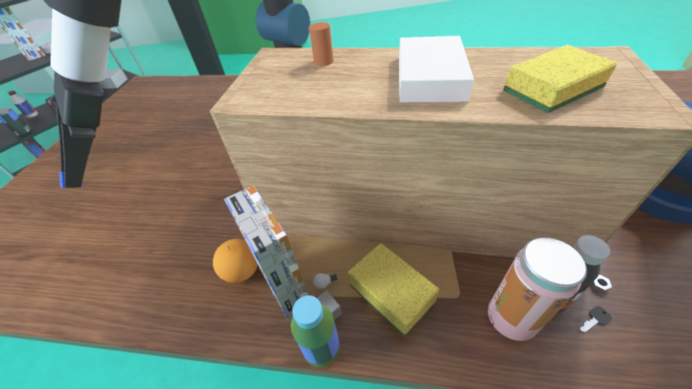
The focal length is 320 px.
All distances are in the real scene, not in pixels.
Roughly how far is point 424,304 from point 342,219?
6.60 inches

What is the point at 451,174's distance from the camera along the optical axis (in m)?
0.386

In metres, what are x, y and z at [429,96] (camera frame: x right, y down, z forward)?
(0.093, -0.109, 0.358)

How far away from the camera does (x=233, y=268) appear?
0.451 metres

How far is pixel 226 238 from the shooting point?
55.0 cm

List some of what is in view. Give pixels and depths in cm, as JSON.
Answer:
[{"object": "key", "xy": [596, 318], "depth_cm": 41.2}, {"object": "sponge", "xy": [558, 77], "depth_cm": 32.5}, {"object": "box", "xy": [268, 247], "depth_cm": 32.0}, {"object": "bottle", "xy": [315, 332], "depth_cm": 33.6}]

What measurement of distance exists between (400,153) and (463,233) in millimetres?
171

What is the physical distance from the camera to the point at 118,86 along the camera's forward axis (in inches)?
72.67

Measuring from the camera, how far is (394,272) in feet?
1.432

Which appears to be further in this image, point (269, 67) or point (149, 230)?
point (149, 230)

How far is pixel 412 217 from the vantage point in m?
0.457

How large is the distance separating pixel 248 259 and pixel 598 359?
1.511ft

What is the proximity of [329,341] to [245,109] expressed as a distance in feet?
0.931

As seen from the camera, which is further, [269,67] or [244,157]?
[269,67]

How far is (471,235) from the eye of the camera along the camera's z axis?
1.522ft

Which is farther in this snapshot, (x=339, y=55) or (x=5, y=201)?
(x=5, y=201)

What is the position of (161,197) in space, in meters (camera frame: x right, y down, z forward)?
(-0.365, 0.005, 0.633)

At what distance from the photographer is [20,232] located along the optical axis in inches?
23.46
